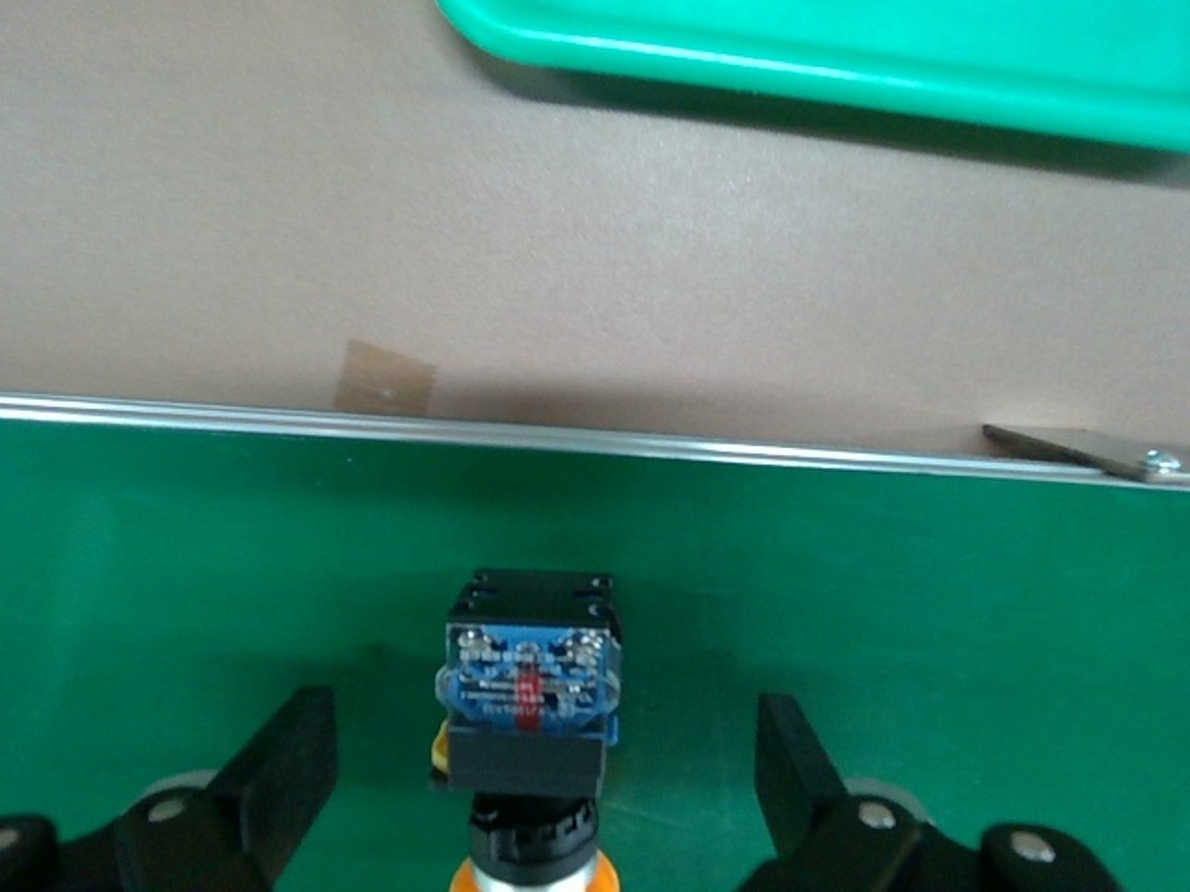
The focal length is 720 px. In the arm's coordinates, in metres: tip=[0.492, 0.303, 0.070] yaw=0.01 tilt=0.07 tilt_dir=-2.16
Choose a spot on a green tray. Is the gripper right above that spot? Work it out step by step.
Green tray: pixel (1097, 69)
Going straight down, the gripper lands at: (552, 711)
Offset right in the picture ≈ 0.153 m
Offset up in the picture ≈ 0.156 m
Picture right, in the arm's axes = (cos(yaw), sin(yaw)) = (cos(0.01), sin(0.01)) = (1.000, 0.010)
Picture up, in the arm's axes = (-sin(yaw), cos(yaw)) = (-0.010, 1.000)
Move = offset right · picture right + offset up · picture up = 0.153 · (1.000, 0.010) + 0.156 · (-0.010, 1.000) = (0.151, 0.158) m
Goal = tip + move = (0.492, 0.303) + (0.151, 0.158) = (0.643, 0.461) m
Distance to move = √(0.151² + 0.158²) = 0.219 m
Lined up (within 0.02 m)? 0.219 ≥ 0.02, so no
